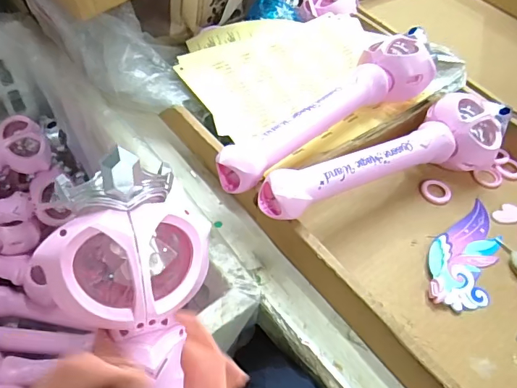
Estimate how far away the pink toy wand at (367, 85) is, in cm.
55.0
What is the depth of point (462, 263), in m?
0.50
